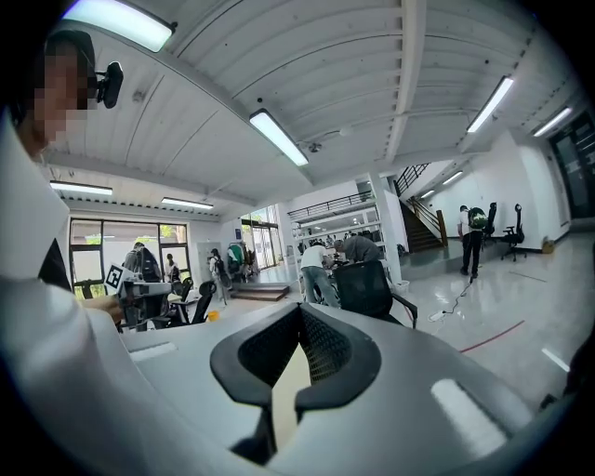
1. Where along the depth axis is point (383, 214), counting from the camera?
270.4cm
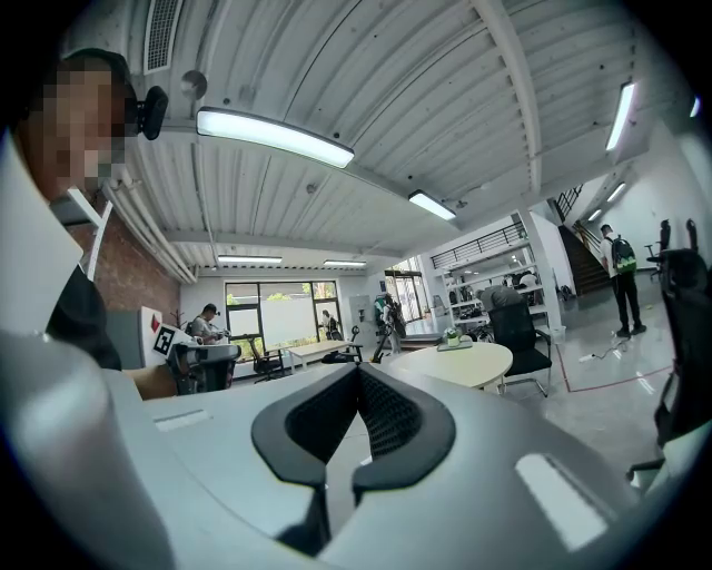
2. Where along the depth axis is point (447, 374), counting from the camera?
92.3cm
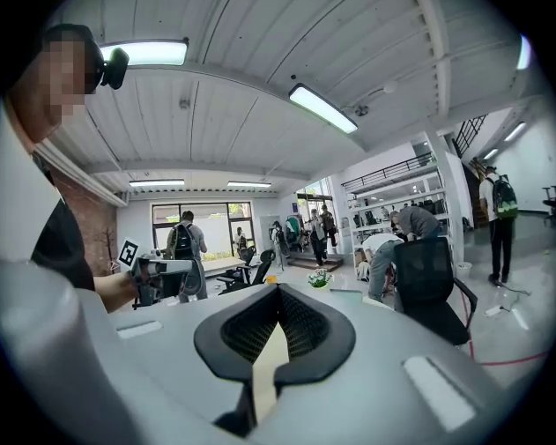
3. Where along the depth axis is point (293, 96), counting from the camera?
98.4cm
